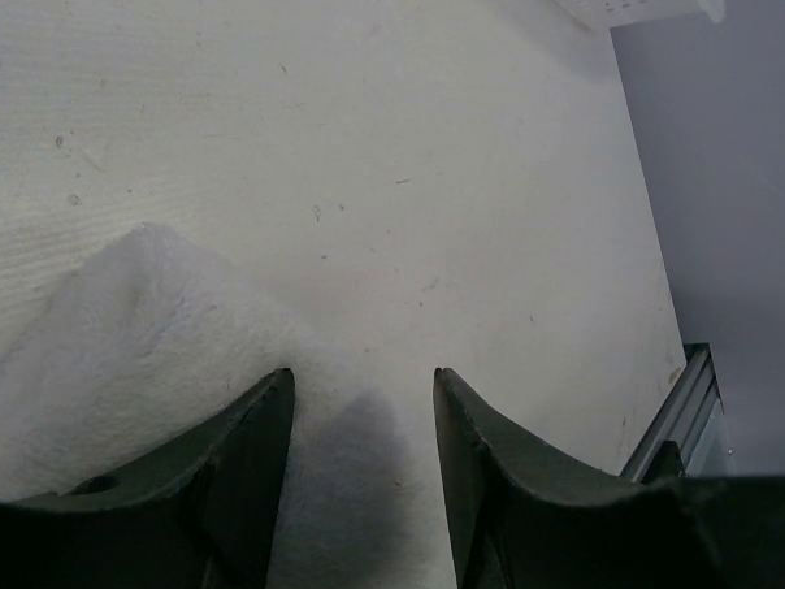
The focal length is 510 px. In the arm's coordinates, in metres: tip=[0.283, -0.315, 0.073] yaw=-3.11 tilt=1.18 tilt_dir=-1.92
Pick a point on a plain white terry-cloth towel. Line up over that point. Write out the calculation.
Plain white terry-cloth towel: at (156, 334)
Spot straight below the gripper: (252, 379)
Offset right in the picture ≈ -0.041 m
Offset up in the picture ≈ 0.013 m
Picture right, in the arm's axes = (cos(yaw), sin(yaw)) = (cos(-3.11), sin(-3.11)) = (-1.000, -0.032)
Picture up, in the arm's axes = (-sin(yaw), cos(yaw)) = (0.032, -1.000)
Move = offset right × picture right + offset up × picture up = -0.041 × (-1.000, -0.032) + 0.013 × (0.032, -1.000) = (0.041, -0.012) m
Target = tip + move = (0.283, -0.315) + (0.041, -0.012) = (0.324, -0.327) m
Length of the move = √(0.041² + (-0.012)²) = 0.043 m
Lined up before moving (within 0.02 m)? 0.043 ≥ 0.02, so no
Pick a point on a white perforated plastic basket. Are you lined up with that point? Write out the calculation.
White perforated plastic basket: at (604, 3)
Spot straight below the gripper: (252, 379)
Offset right in the picture ≈ 0.288 m
Offset up in the picture ≈ 0.318 m
Picture right, in the arm's axes = (cos(yaw), sin(yaw)) = (cos(-3.11), sin(-3.11)) = (-1.000, -0.032)
Picture up, in the arm's axes = (-sin(yaw), cos(yaw)) = (0.032, -1.000)
Move = offset right × picture right + offset up × picture up = 0.288 × (-1.000, -0.032) + 0.318 × (0.032, -1.000) = (-0.278, -0.327) m
Target = tip + move = (0.283, -0.315) + (-0.278, -0.327) = (0.005, -0.642) m
Length of the move = √((-0.278)² + (-0.327)²) = 0.429 m
Lined up (within 0.02 m)? 0.429 ≥ 0.02, so no
